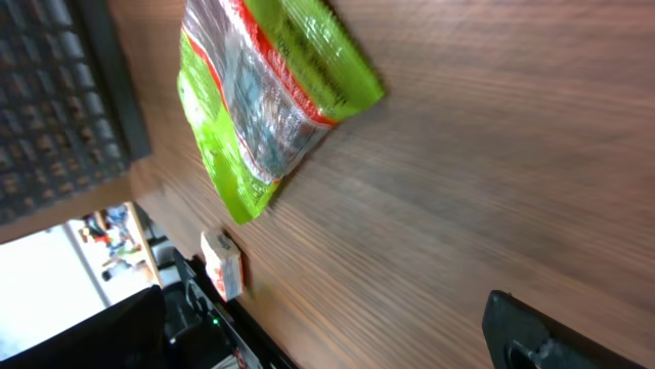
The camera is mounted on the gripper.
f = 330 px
Camera-to-surface at [530, 209] range, in m? Just the number.
0.117
From the viewpoint of this shot, is the surface at [270, 94] under 0.4 meters away?
yes
The surface at [227, 157] or the surface at [105, 295]: which one is farther away from the camera?
surface at [105, 295]
Camera-to-surface at [307, 134] range, in m? Just the number.
0.170
